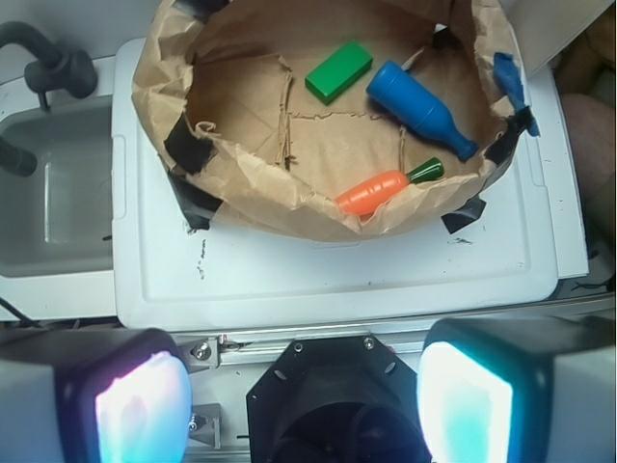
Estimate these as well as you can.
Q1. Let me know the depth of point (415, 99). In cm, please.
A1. Around 26.3 cm

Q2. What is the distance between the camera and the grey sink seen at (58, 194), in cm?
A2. Around 31.7 cm

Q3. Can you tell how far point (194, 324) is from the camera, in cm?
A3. Around 28.6 cm

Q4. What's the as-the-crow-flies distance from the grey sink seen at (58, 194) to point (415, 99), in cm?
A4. Around 36.0 cm

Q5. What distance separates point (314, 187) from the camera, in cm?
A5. Around 29.1 cm

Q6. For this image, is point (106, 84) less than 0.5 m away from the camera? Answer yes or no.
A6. Yes

